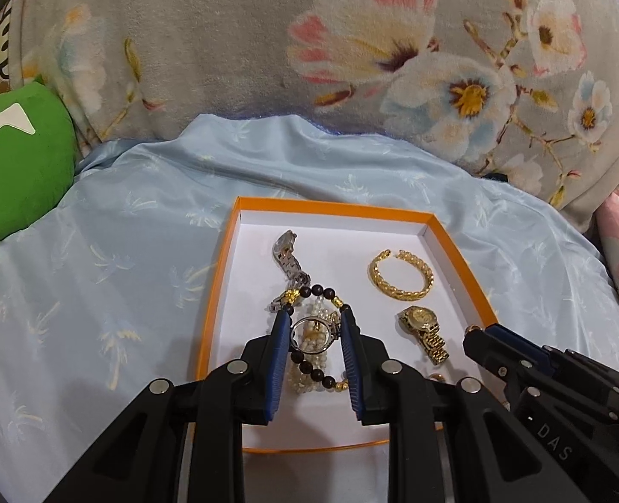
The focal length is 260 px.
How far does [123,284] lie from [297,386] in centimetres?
15.5

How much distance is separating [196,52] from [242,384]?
360 mm

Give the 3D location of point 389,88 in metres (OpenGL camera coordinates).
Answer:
(0.107, 0.219, -0.293)

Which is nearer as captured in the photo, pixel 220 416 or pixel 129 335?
pixel 220 416

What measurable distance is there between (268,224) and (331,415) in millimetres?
179

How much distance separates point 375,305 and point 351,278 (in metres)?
0.031

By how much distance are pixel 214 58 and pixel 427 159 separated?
1.013ft

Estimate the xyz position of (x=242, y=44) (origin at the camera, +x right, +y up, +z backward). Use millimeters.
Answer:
(-84, 254, -243)

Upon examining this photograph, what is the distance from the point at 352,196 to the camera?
0.893 ft

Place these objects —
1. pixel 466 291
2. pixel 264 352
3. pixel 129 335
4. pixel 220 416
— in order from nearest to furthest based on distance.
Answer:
pixel 220 416, pixel 264 352, pixel 129 335, pixel 466 291

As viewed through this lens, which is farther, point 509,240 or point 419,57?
point 509,240

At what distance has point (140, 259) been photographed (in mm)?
195

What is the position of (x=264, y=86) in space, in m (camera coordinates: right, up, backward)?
(-0.060, 0.217, -0.294)

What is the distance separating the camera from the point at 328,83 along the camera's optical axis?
29.0 centimetres

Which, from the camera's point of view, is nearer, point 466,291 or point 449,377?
point 449,377

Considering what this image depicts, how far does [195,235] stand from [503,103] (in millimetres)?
460

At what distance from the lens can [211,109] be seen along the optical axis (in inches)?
12.21

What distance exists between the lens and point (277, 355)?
3.47 inches

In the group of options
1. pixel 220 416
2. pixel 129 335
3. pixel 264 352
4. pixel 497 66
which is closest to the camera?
pixel 220 416

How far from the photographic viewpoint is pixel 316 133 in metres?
0.300

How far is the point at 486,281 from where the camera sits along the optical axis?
0.231m

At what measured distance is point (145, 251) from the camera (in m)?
0.203

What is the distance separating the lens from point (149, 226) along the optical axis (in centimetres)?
22.8
